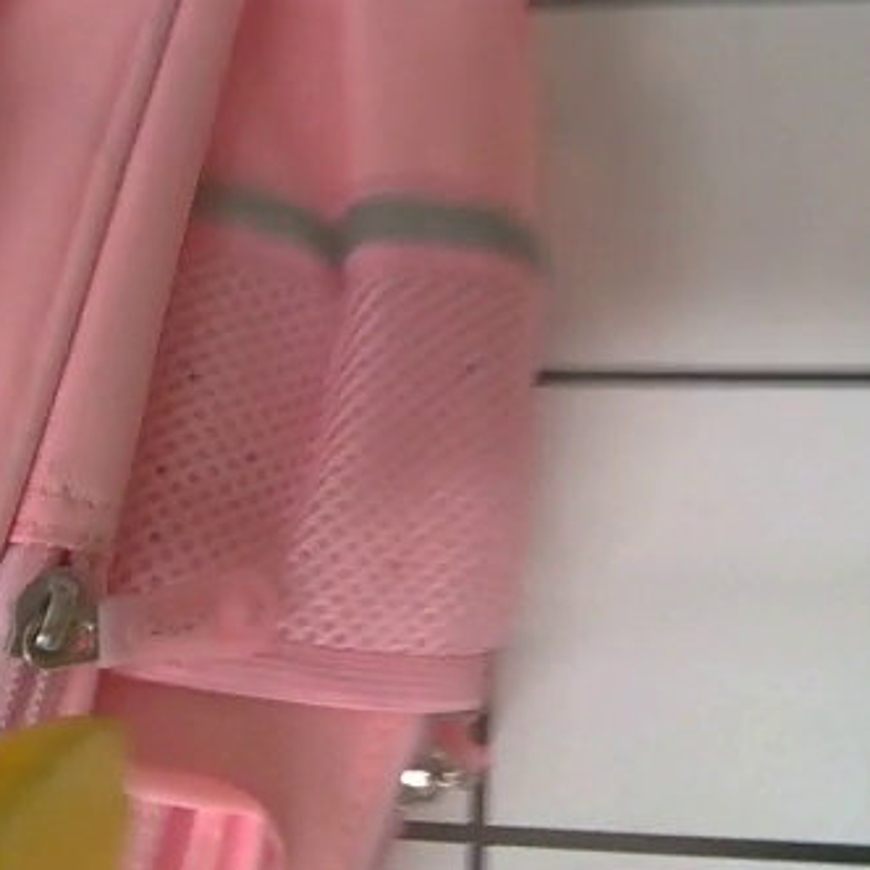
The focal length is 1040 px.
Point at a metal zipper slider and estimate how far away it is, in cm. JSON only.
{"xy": [53, 635], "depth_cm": 14.1}
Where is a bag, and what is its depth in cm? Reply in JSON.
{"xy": [95, 137], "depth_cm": 16.4}
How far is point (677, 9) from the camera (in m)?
0.260
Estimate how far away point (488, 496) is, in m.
0.186
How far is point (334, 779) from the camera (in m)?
0.175
